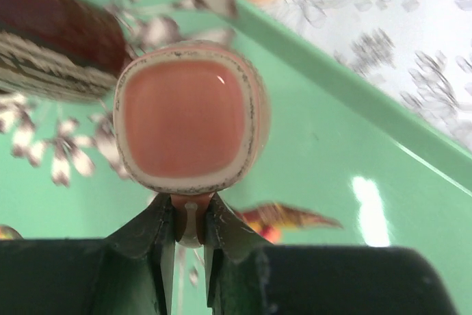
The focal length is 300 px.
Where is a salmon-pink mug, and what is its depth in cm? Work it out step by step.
Location: (193, 109)
Endpoints: (141, 183), (234, 51)
Size in pixels = √((234 - 141)² + (183 - 51)²) = 161 px
Actual size ≈ 4.8 cm
Depth = focal length · actual size / size in pixels = 300 · 4.8 / 161 = 8.9 cm
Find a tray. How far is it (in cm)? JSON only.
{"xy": [356, 164], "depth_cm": 15.8}
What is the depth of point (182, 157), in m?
0.088
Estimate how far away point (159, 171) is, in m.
0.090
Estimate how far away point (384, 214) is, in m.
0.157
